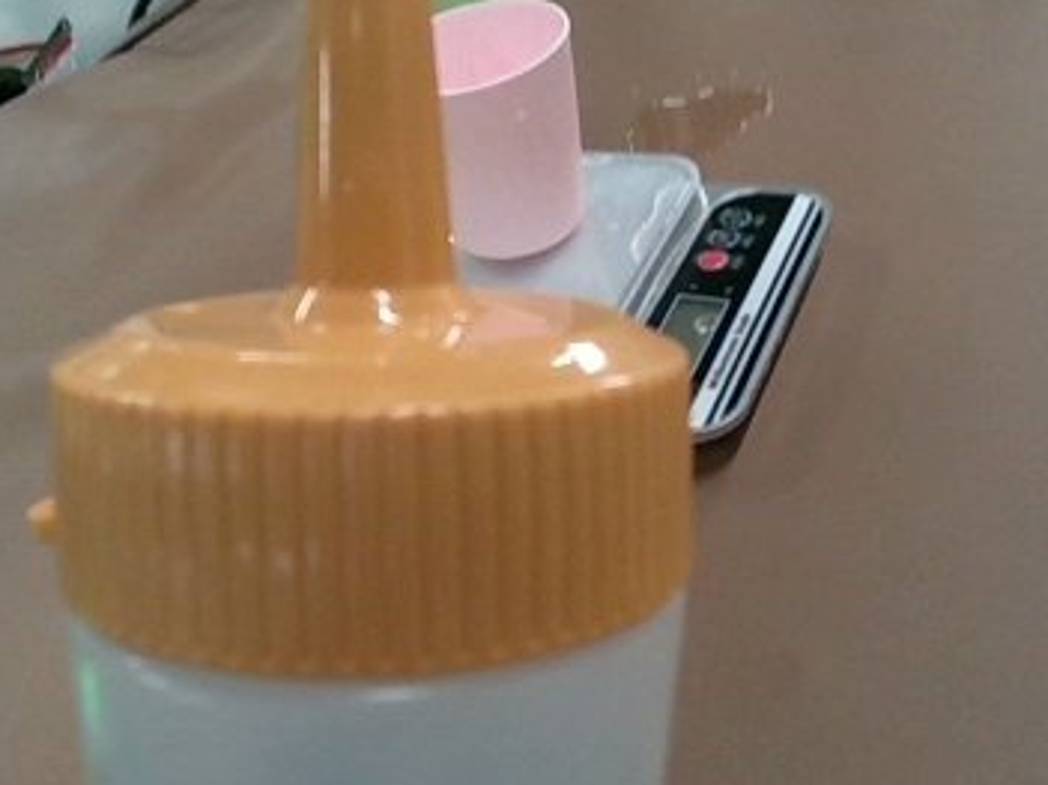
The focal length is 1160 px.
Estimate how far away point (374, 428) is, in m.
0.079
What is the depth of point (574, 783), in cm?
9.2
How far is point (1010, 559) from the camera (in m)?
0.353
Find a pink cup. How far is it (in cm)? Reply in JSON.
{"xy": [509, 91], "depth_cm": 41.0}
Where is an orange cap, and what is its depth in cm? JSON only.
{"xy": [368, 473], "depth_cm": 7.9}
